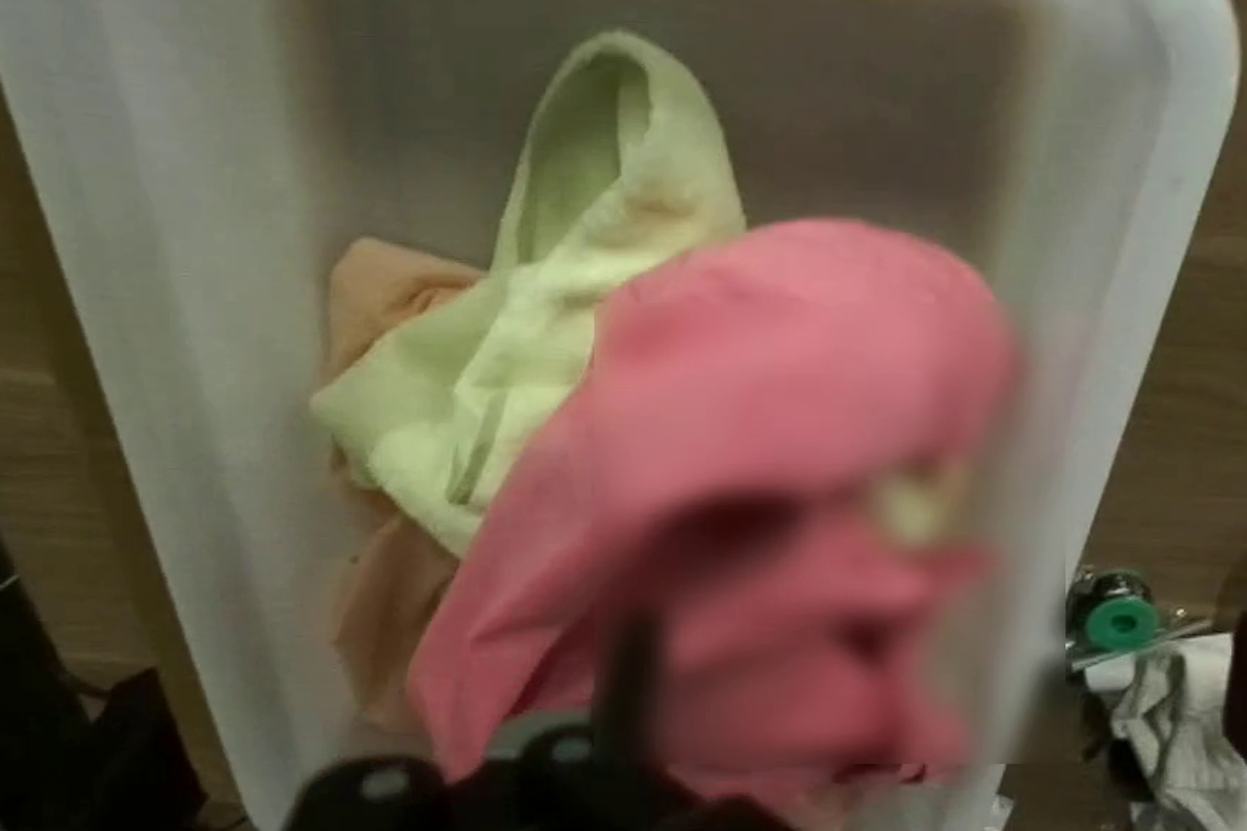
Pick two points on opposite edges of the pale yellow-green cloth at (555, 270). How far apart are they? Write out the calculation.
Real size ≈ 16.3 cm
Opposite edges: (381, 490), (700, 87)
Size in the image = √((700 − 381)² + (490 − 87)²) = 514 px
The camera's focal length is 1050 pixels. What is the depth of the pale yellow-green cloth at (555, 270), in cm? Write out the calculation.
Depth = focal length × real size ÷ size in the image = 1050 × 16.3 ÷ 514 = 33.3 cm
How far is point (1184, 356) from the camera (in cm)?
63.9
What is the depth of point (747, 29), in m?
0.306
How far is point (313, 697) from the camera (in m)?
0.405
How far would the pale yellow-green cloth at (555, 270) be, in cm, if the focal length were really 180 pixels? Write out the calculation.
Depth = focal length × real size ÷ size in the image = 180 × 16.3 ÷ 514 = 5.7 cm
